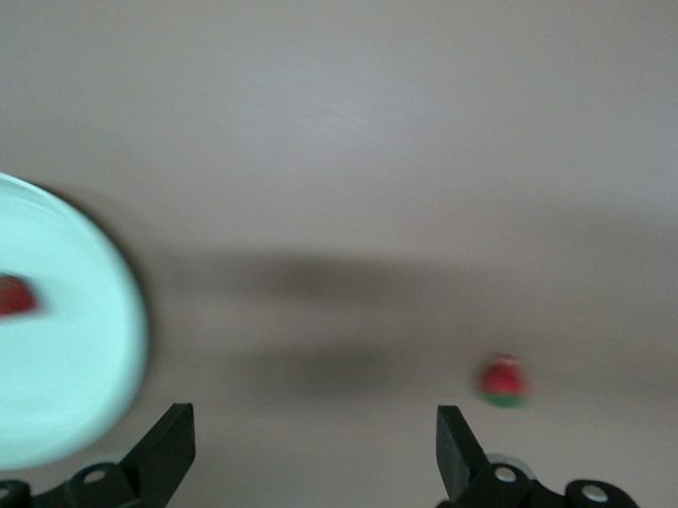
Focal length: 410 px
[request] which vertical way in the frame should the gripper move to line up with the strawberry near x=17, y=298?
[A] up
[B] down
[reply] [A] up
[request] Straight-line distance from the fingertips of the gripper to the pale mint-green plate near x=71, y=354: greater than 40 cm?
[A] No
[B] Yes
[reply] [A] No
[request] Would the strawberry near x=17, y=298 require a move to the left to line up with the stationary gripper?
[A] No
[B] Yes
[reply] [A] No
